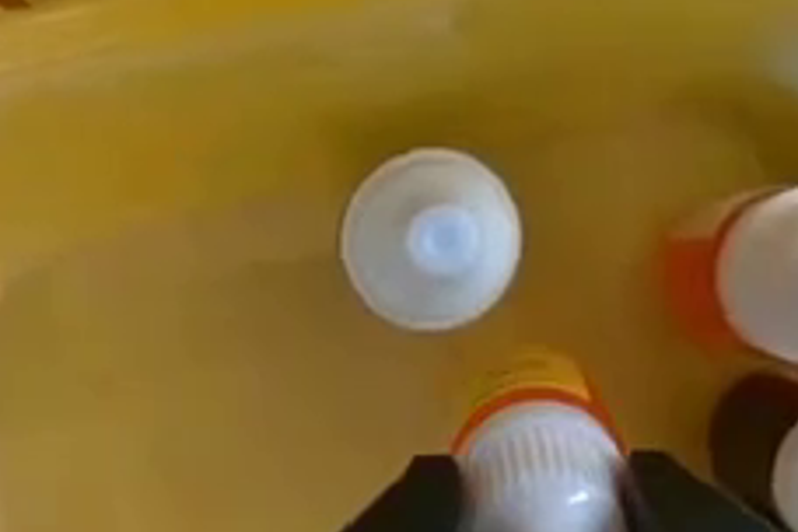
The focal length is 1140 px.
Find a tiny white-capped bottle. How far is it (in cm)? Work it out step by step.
Location: (428, 236)
Edges: (351, 280), (510, 200)
Size in the image = √((510 - 351)² + (280 - 200)²) = 178 px
Real size ≈ 1.7 cm
Distance from the camera = focal length × real size / size in the image = 1140 × 1.7 / 178 = 10.9 cm
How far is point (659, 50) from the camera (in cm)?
11.0
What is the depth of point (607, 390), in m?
0.14
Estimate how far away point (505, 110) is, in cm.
12.4
